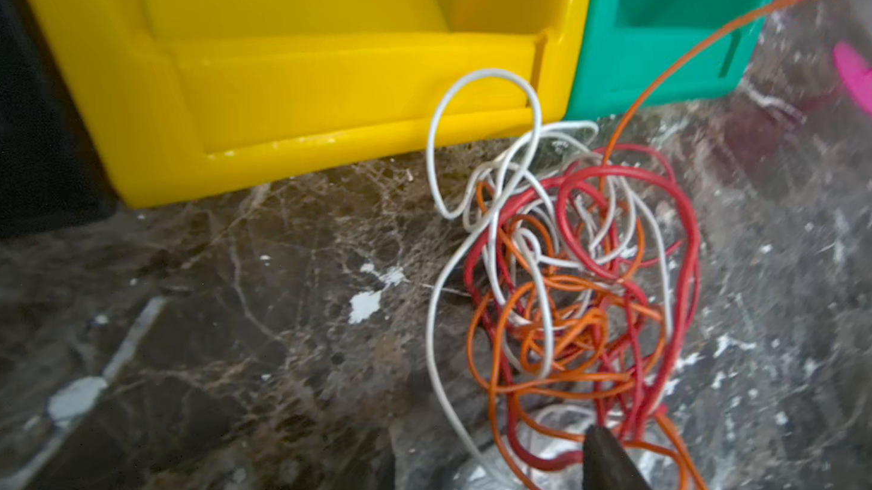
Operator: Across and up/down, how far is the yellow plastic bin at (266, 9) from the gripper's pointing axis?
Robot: 2.8 inches left, then 3.4 inches up.
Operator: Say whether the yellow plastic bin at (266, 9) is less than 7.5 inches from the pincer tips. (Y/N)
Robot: Y.
